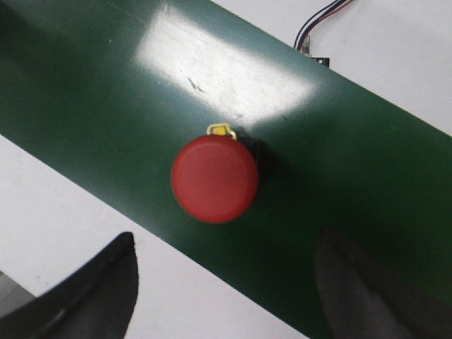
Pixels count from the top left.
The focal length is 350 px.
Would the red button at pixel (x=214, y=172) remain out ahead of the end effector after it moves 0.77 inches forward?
Yes.

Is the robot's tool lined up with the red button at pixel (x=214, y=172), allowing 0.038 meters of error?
Yes.

